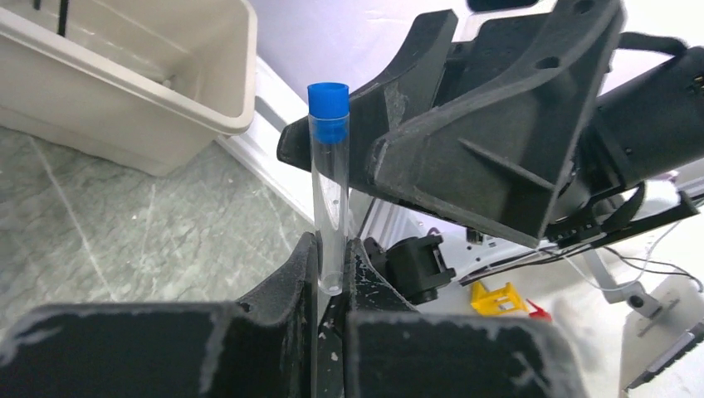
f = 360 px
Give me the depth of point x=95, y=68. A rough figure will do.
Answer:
It's 245 mm away.
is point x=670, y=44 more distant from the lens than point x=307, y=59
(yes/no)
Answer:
No.
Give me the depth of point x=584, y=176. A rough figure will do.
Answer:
About 218 mm.
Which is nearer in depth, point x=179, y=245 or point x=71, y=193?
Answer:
Point x=71, y=193 is closer.
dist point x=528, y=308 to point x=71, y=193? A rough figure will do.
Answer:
They're about 834 mm apart.
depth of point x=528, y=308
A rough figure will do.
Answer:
Close to 788 mm.
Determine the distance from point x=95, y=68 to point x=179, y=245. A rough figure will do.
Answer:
That's roughly 196 mm.
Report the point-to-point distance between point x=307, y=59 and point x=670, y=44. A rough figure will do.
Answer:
Straight line: 586 mm.
